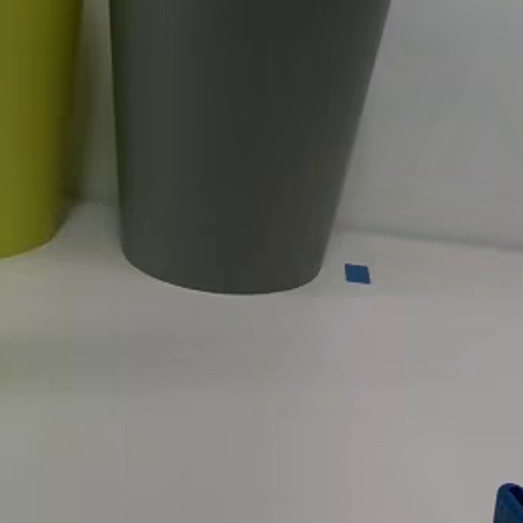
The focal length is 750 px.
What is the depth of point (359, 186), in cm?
66.6
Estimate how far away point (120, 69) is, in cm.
49.5
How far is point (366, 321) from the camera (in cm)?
50.5
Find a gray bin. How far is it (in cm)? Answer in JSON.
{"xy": [241, 101], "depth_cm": 45.6}
